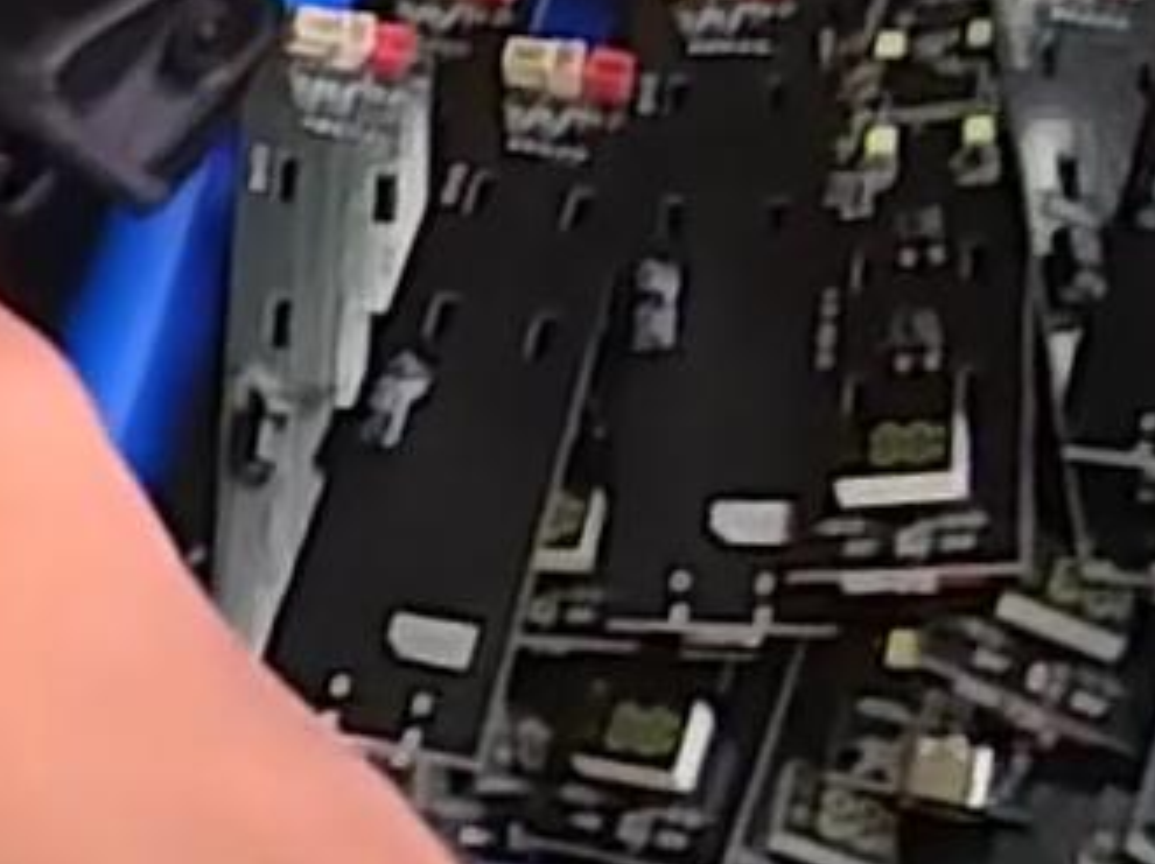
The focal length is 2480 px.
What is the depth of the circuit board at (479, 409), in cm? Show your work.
Opposite edges: (571, 43), (363, 738)
Real size: about 8.1 cm
Size in pixels = sqrt((571 - 363)^2 + (738 - 43)^2) = 725 px
Depth = focal length * real size / size in pixels = 2480 * 8.1 / 725 = 27.7 cm
